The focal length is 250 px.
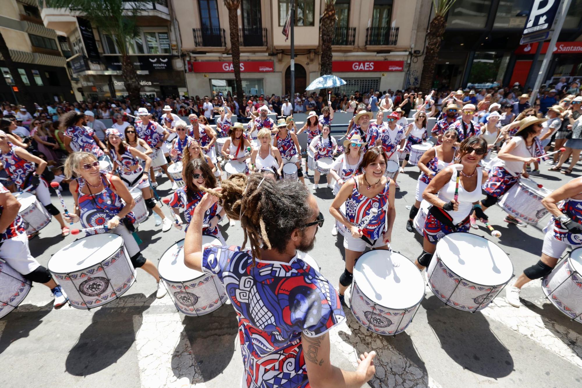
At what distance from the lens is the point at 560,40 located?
70.9ft

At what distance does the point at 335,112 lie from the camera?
1255 centimetres

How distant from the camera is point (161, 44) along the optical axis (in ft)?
69.4

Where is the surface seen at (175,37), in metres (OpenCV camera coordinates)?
(-9.54, -12.93, 20.41)

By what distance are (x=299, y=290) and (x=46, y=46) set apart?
43.1 m

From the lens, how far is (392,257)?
290 centimetres

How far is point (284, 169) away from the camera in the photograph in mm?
6484

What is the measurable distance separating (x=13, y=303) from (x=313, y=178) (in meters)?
7.08

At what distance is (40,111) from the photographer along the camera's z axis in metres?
13.8

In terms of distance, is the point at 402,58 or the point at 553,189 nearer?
the point at 553,189

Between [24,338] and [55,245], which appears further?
[55,245]

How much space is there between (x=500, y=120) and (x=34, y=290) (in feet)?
48.8

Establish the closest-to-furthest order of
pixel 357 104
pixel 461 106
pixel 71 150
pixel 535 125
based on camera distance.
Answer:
pixel 535 125 → pixel 71 150 → pixel 461 106 → pixel 357 104

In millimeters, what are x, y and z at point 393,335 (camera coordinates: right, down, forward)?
(1119, 1546, 2701)

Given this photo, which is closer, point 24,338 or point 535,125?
point 24,338

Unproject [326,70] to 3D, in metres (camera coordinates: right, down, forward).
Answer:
(2.36, -8.14, 16.23)

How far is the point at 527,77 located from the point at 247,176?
1225 inches

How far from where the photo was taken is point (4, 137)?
14.9 ft

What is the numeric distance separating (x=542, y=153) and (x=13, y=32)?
4141cm

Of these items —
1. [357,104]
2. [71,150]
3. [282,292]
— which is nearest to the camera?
[282,292]

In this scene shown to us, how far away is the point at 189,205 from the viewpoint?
3682mm

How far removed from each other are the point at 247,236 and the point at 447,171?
10.3 ft

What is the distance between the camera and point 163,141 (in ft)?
25.4
